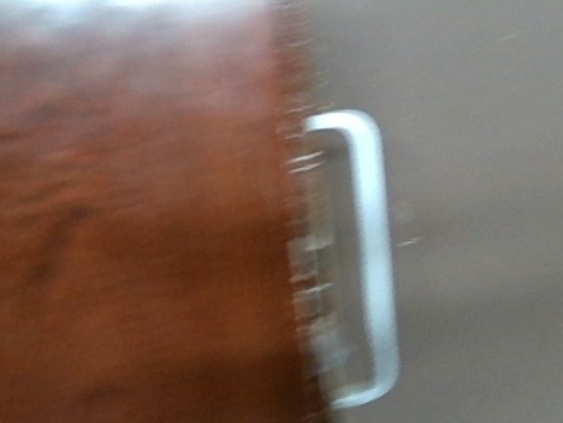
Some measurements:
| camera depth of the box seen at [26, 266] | 0.299 m |
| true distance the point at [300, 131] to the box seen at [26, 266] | 0.140 m |
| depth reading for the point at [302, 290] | 0.310 m |
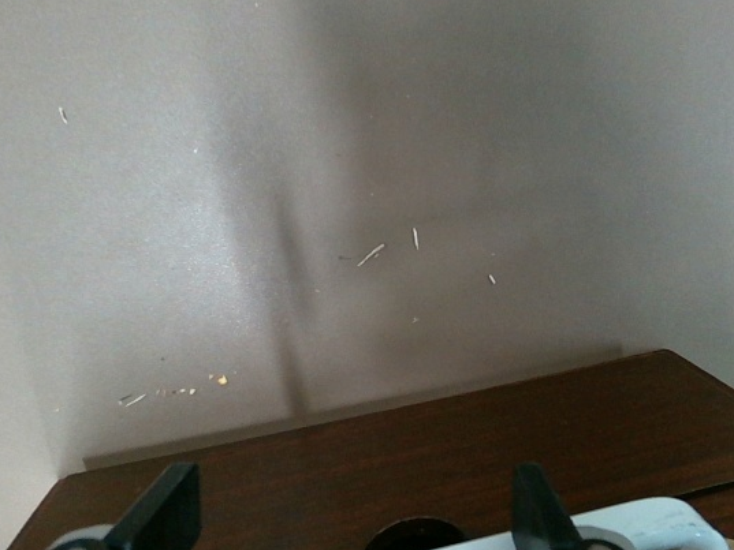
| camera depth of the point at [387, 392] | 0.289 m |
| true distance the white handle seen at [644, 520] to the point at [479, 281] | 0.154 m |
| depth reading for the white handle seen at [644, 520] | 0.138 m |
